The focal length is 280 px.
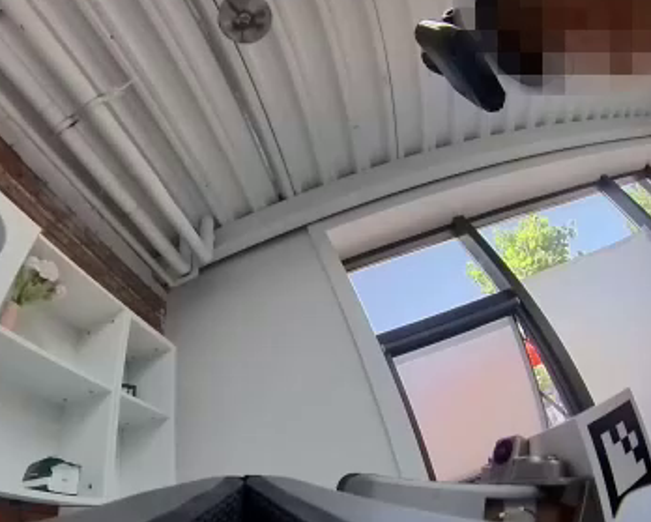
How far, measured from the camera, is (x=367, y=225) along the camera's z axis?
211.9 centimetres

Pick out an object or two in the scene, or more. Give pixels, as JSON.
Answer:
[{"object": "windows", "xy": [466, 339]}]

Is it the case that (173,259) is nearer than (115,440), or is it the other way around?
(115,440)

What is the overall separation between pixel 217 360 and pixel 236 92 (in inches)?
63.33

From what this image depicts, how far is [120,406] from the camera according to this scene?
0.693m

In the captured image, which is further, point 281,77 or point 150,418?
point 281,77

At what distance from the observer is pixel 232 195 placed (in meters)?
2.011

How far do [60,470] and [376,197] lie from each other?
2208mm

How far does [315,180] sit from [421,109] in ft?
3.020

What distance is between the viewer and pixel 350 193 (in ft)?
6.696

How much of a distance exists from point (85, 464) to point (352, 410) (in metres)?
1.061

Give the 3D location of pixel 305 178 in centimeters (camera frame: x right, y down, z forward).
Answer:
(-13.0, -61.0, 213.9)

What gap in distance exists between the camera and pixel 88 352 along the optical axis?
0.753 meters

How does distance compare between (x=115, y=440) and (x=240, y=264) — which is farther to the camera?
(x=240, y=264)

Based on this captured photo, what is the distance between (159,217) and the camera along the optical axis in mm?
1674

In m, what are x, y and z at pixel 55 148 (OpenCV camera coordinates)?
(-1.236, -0.647, 0.981)

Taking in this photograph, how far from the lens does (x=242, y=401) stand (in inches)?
48.92

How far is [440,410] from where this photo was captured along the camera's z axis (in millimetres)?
1339
